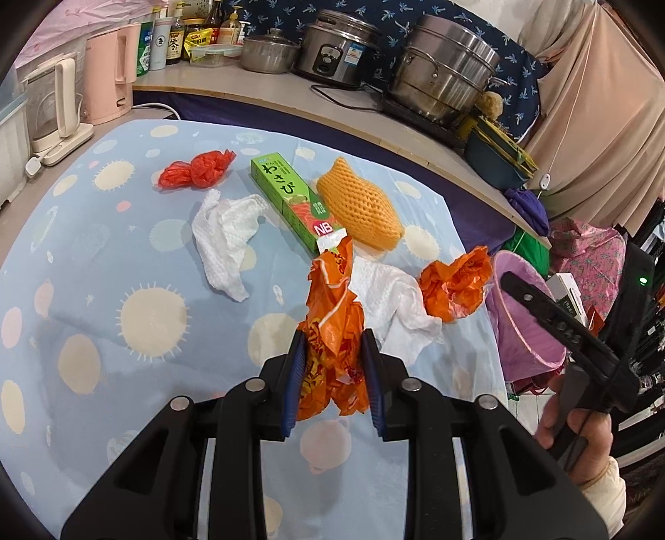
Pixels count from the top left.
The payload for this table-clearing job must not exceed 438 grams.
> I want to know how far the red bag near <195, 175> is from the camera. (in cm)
Around 24.7 cm.
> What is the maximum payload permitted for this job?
The maximum permitted payload is 438 grams.
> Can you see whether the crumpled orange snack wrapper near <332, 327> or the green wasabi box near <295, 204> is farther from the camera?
The green wasabi box.
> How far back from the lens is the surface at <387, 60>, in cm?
Around 75.7 cm.
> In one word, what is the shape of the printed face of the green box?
Rectangular
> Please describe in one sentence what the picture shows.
A black gripper is positioned over a table with a light blue patterned cloth bearing crumpled wrappers, white tissues, a green box and a yellow-orange textured item, with kitchen appliances and pots on a counter behind.
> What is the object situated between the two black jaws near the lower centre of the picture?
It is a crumpled, shiny orange wrapper.
